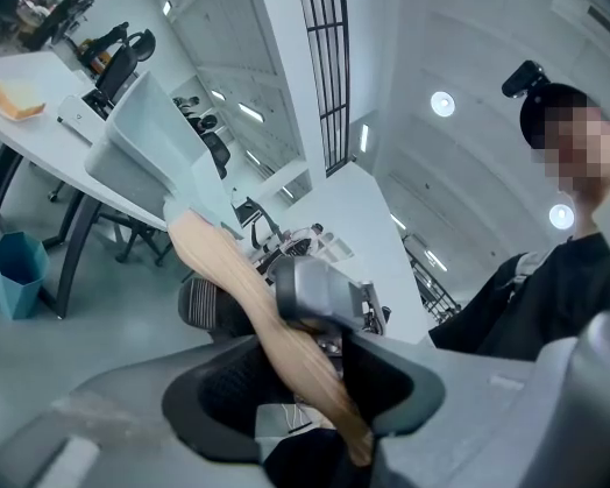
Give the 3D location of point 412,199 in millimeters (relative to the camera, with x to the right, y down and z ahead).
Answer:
(3992, -1631, 5861)

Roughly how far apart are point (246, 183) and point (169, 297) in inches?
258.08

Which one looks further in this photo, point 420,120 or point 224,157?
point 420,120

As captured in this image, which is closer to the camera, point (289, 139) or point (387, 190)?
point (289, 139)

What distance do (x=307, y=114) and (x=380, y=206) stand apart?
2.477 meters

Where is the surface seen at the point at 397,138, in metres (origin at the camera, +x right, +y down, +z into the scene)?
(2.838, -3.220, 4.544)

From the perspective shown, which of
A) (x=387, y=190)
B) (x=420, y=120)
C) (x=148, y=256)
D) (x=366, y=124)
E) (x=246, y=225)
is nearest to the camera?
(x=148, y=256)

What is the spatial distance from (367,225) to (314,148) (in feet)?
6.350

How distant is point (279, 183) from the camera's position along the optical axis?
3.342 metres

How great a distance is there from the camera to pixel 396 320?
2.949 meters

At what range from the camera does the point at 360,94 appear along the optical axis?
2.983 metres

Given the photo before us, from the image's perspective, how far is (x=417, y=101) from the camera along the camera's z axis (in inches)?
123.96

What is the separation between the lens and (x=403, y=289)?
3.148m

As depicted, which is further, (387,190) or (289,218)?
(387,190)

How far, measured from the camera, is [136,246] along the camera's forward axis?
1.192 m

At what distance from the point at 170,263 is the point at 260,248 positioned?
1535 millimetres

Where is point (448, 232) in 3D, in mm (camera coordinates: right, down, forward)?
(5131, -408, 5301)

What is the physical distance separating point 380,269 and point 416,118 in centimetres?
403.4

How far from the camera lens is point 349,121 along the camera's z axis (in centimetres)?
333.3

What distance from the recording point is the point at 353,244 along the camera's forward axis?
3592 millimetres

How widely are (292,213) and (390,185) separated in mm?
4567

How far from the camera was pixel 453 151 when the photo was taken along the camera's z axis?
11.200 feet

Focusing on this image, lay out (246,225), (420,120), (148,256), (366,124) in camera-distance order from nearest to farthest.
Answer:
1. (148,256)
2. (246,225)
3. (420,120)
4. (366,124)
